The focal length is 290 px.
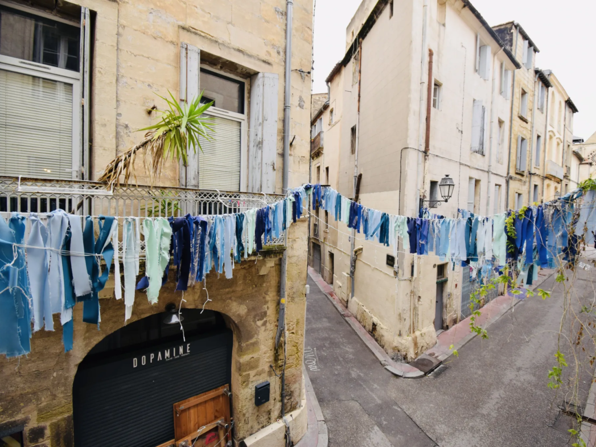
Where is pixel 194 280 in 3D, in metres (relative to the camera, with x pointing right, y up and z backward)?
(-1.55, -0.86, -4.49)

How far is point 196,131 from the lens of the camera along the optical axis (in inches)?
172

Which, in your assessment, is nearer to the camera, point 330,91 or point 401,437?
point 401,437

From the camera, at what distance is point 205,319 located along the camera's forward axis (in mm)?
6394

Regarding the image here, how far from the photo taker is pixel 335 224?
712 inches

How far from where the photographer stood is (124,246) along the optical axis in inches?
151

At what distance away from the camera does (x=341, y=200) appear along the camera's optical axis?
6353 millimetres

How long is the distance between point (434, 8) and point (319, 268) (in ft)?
53.3

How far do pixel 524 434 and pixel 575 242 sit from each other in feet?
19.5

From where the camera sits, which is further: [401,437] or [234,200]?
[401,437]

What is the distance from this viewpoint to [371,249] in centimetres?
1274

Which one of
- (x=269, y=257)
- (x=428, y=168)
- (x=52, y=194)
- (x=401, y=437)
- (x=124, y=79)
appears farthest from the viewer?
(x=428, y=168)

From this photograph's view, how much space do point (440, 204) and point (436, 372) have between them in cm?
620

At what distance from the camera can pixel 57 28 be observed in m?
4.71

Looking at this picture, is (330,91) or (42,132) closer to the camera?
(42,132)

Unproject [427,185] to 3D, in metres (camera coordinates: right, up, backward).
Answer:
(5.00, 1.47, -11.05)

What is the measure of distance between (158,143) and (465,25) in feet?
46.8

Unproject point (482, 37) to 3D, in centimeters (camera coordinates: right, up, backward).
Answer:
(858, 865, -1319)

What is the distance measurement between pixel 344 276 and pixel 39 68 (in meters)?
13.9

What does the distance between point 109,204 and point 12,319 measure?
162 centimetres

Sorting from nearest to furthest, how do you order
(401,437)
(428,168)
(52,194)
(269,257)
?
(52,194)
(269,257)
(401,437)
(428,168)

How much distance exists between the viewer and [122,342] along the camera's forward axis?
18.0ft

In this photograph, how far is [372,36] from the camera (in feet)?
44.0
